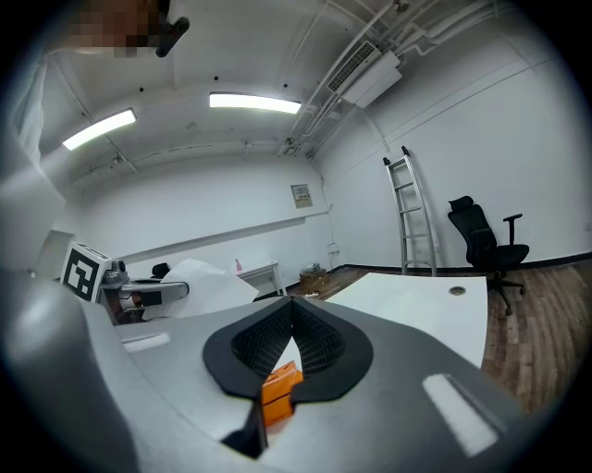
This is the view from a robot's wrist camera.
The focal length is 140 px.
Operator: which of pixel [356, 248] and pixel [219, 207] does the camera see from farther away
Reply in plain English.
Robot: Pixel [356, 248] is more distant.
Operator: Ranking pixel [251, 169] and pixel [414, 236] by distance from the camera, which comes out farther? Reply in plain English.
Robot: Pixel [251, 169] is the farther one.
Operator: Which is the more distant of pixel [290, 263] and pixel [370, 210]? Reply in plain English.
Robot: It would be pixel [290, 263].
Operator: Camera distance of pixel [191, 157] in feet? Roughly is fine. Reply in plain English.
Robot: It's roughly 7 feet from the lens.
